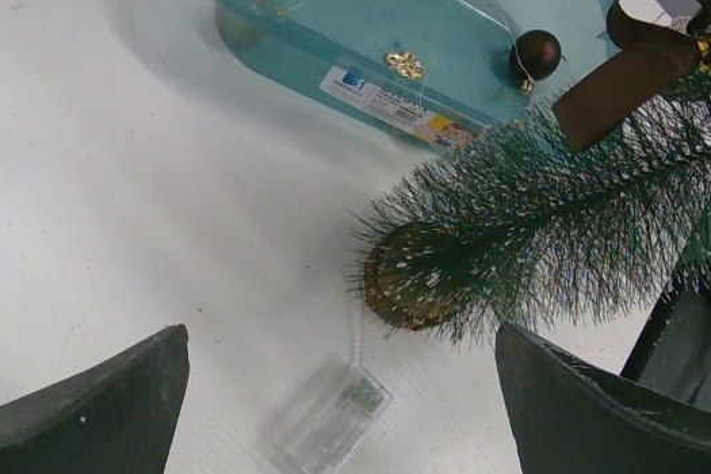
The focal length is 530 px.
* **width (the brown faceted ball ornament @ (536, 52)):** 4.7 cm
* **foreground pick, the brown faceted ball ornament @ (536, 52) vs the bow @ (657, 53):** the bow
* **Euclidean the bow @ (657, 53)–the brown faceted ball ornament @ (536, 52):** 35.5 cm
